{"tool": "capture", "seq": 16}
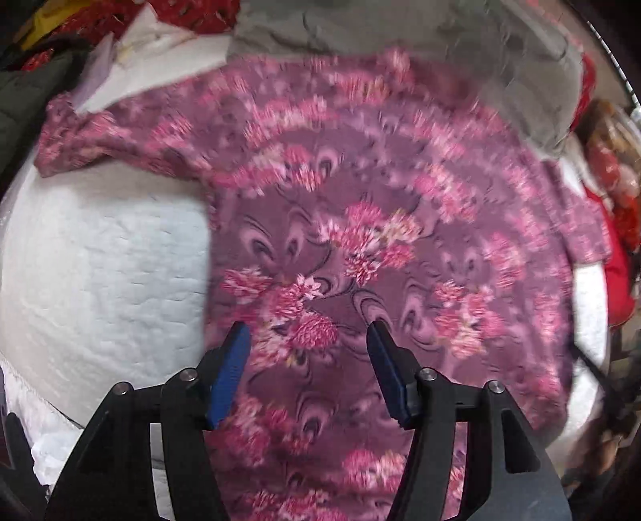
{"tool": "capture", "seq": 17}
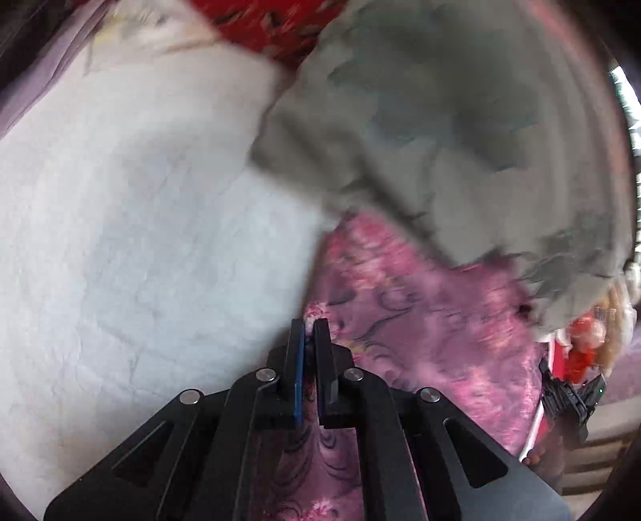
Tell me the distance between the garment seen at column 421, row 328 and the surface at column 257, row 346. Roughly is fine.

~4 inches

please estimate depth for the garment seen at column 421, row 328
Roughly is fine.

~5 inches

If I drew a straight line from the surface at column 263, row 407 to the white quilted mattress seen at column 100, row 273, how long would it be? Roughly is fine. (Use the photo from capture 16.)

~5 inches

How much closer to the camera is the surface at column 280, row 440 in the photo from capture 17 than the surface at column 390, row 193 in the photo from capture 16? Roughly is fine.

2 inches

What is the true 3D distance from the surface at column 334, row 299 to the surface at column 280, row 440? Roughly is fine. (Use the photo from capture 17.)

~3 inches

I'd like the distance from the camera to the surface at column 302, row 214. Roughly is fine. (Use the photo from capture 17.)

~6 inches

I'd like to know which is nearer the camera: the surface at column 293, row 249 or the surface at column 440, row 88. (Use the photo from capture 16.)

the surface at column 293, row 249

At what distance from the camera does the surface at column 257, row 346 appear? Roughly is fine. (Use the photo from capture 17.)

~5 inches

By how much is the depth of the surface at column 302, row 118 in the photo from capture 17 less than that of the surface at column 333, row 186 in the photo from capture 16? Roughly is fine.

1 inch

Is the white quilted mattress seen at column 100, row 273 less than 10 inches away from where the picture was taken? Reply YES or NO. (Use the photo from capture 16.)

YES

